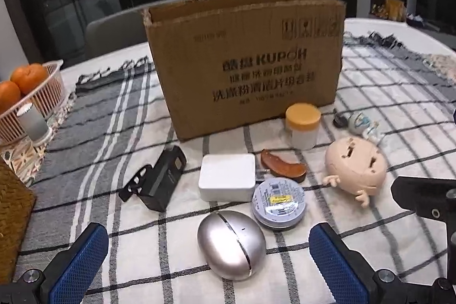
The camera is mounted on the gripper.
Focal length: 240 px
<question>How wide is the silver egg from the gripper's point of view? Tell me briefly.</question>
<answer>Approximately 49mm.</answer>
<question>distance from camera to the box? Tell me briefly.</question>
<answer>Roughly 250mm.</answer>
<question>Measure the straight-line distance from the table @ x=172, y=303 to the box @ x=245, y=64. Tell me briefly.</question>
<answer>Roughly 242mm in a straight line.</answer>
